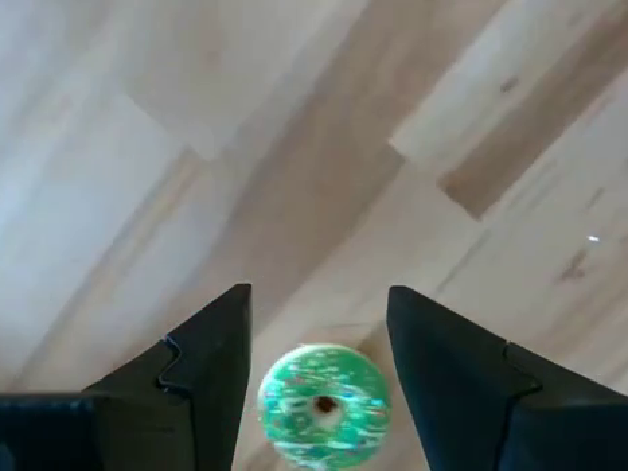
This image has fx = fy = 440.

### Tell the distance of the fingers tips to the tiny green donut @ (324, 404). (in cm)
6.9

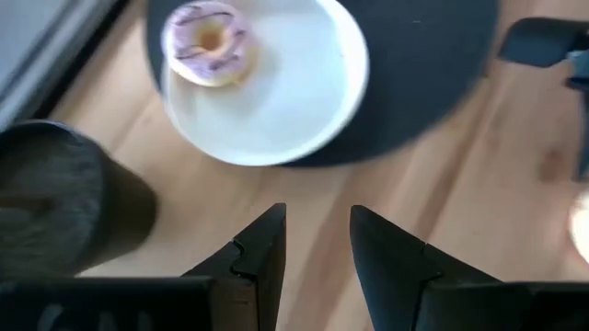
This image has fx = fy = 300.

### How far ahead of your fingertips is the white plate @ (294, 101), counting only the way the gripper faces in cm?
19.7

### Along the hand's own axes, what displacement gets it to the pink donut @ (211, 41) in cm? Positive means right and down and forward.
(-9.0, -7.2, +20.4)

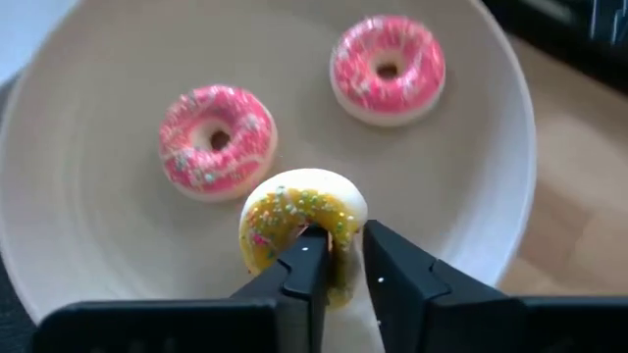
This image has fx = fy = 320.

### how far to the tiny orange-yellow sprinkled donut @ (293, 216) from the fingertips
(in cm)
2.2

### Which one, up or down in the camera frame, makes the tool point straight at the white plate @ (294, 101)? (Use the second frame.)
up

